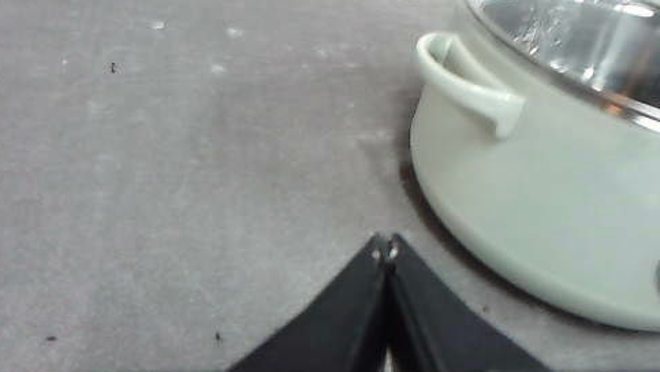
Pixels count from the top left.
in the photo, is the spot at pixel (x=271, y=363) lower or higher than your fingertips lower
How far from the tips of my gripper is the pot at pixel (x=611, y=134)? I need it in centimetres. 18.4
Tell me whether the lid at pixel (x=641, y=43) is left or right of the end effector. right
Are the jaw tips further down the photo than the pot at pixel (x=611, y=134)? yes
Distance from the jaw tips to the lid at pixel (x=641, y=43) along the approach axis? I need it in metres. 0.343
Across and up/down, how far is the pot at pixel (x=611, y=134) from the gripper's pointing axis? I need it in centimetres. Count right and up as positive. 10.3, -3.0
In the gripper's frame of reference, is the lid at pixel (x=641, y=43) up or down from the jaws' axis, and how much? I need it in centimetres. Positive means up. -3.0
